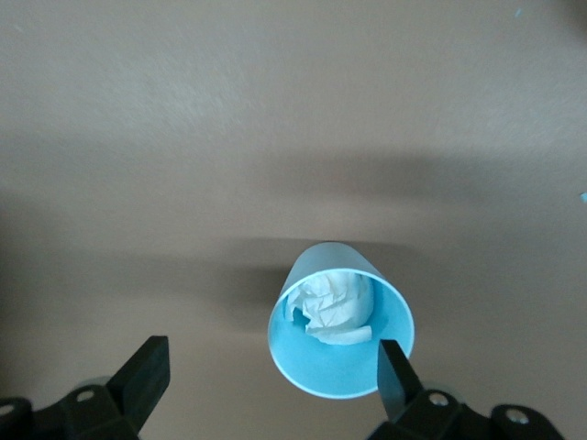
Question: Right or left: which way to slide the gripper toward the cup at (331, 371)?
Answer: right

Question: Gripper-frame vertical error to the cup at (331, 371)?
Answer: 3.0 cm down

Question: how far forward must the claw go to be level with the cup at (331, 371)
Answer: 4.4 cm

